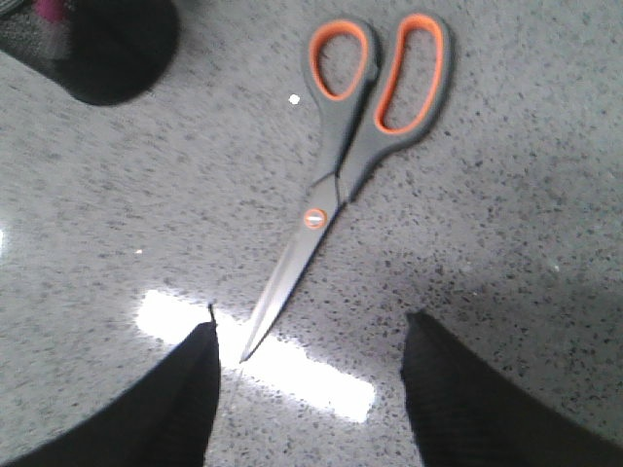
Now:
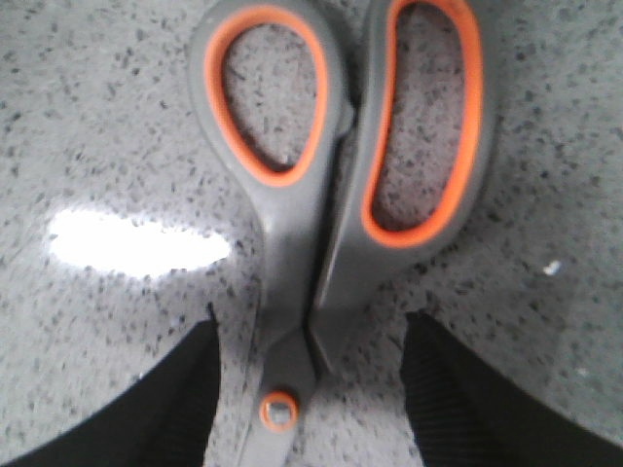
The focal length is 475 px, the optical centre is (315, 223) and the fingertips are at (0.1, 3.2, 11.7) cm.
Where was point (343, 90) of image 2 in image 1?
[373, 58]
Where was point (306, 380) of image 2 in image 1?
[331, 203]
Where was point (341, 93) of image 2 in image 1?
[372, 59]
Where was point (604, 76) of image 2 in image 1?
[512, 66]
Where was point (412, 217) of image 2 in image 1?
[402, 125]
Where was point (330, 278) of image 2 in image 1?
[353, 148]
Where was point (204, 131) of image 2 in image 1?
[305, 80]
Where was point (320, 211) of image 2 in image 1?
[353, 118]
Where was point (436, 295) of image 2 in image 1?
[412, 173]
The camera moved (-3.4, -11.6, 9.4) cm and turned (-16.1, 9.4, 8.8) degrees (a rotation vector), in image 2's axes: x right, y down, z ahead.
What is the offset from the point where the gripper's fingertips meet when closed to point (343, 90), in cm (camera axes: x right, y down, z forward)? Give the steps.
In image 1: (373, 58)
Lens distortion: small
Corrected for the turn = (373, 58) rotated by (16.1, -9.4, -8.8) degrees = (256, -114)
Parallax in y = -114 - 90 = -204 px
Pixels from centre = -114 - 223 = -337 px
Depth = (focal length * move down - pixels from centre * move ahead) / parallax = (475 * (-11.6) - (-337) * 9.4) / (-204) = (-5510 - (-3167.8)) / (-204) = -2342.2 / (-204) = 11.5 cm
Right of the camera = (x - centre x) * depth / focal length = (343 - 315) * 11.5 / 475 = 0.7 cm
Down from the camera = (y - centre y) * depth / focal length = (90 - 223) * 11.5 / 475 = -3.2 cm
Offset = (right, down, depth) - fingertips = (0.7, -3.2, 11.5) - (0.1, 3.2, 11.7) = (0.6, -6.4, -0.2) cm
Between the fingers? no
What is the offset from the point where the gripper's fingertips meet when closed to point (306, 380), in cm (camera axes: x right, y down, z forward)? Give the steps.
In image 1: (331, 203)
Lens distortion: small
Corrected for the turn = (331, 203) rotated by (16.1, -9.4, -8.8) degrees = (237, 67)
Parallax in y = 67 - 380 = -313 px
Pixels from centre = 67 - 223 = -156 px
Depth = (focal length * move down - pixels from centre * move ahead) / parallax = (475 * (-11.6) - (-156) * 9.4) / (-313) = (-5510 - (-1466.4)) / (-313) = -4043.6 / (-313) = 12.9 cm
Right of the camera = (x - centre x) * depth / focal length = (306 - 315) * 12.9 / 475 = -0.2 cm
Down from the camera = (y - centre y) * depth / focal length = (380 - 223) * 12.9 / 475 = 4.3 cm
Offset = (right, down, depth) - fingertips = (-0.2, 4.3, 12.9) - (0.1, 3.2, 11.7) = (-0.3, 1.1, 1.2) cm
Between the fingers? maybe
